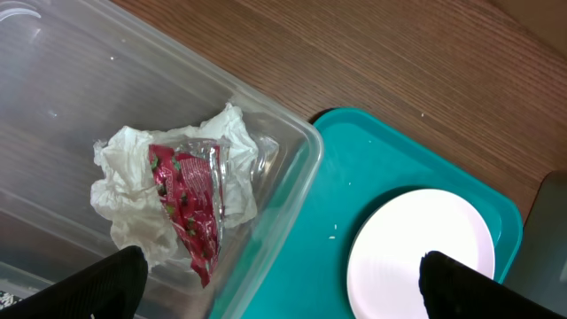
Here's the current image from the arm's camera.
sideways offset of the white bowl at (428, 221) from fingertips - 0.17 meters to the right.
fingertips to the red wrapper at (188, 165) - 0.16 meters.
fingertips to the teal serving tray at (376, 165) - 0.26 meters.
forward reach from the gripper tips to the white bowl at (428, 221) - 0.20 meters.
